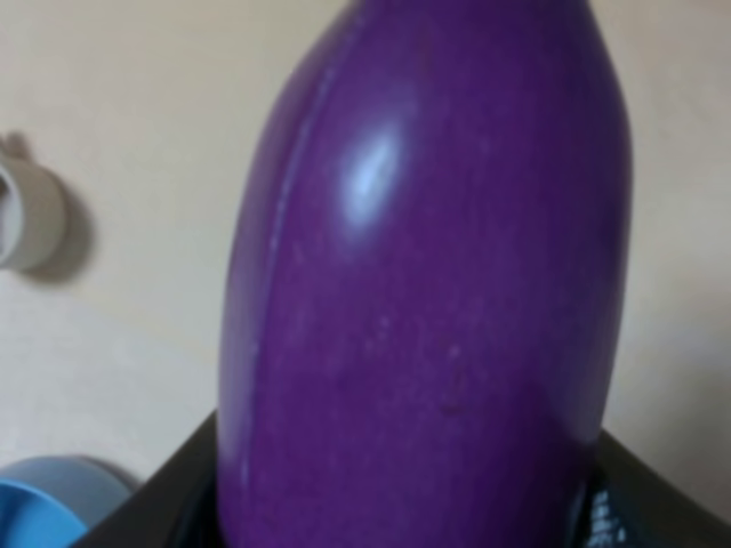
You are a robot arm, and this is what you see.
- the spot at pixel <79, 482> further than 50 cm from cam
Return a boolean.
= false
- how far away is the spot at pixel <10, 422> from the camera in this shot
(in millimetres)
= 360
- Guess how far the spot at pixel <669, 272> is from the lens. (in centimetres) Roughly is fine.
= 31
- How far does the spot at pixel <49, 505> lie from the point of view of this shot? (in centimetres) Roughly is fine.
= 35
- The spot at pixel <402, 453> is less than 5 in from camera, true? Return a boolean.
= true
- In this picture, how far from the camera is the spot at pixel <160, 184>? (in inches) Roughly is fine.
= 13
